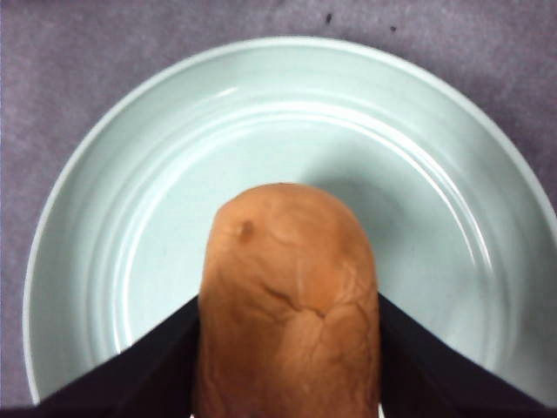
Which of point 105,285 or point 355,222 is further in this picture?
point 105,285

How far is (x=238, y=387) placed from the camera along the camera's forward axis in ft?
0.282

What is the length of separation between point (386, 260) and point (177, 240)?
0.087 m

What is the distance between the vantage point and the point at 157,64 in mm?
186

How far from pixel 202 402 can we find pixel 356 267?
47 mm

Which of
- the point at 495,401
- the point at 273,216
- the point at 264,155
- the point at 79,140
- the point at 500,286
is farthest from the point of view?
the point at 79,140

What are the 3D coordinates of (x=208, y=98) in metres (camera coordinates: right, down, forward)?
(-0.032, -0.045, 0.162)

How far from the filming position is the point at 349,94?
0.150m

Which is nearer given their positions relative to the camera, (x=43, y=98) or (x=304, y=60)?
(x=304, y=60)

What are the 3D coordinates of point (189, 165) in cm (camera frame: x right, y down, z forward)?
(-4.1, -1.8, 16.8)

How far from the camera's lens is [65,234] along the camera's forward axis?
16.5 cm

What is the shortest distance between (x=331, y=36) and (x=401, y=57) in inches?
1.25

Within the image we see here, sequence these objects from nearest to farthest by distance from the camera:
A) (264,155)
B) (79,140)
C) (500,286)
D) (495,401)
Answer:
(495,401)
(500,286)
(264,155)
(79,140)

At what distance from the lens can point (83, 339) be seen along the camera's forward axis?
168 mm

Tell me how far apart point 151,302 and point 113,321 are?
1.9 cm

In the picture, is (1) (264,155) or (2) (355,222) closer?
(2) (355,222)

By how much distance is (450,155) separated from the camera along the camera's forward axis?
0.468 feet

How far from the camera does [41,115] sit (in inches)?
7.76

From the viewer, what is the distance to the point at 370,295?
3.87 inches

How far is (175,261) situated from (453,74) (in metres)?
0.138

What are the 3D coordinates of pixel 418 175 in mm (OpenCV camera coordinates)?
(50, -12, 150)

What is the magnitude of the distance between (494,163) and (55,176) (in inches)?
7.54

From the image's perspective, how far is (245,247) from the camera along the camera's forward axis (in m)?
0.094
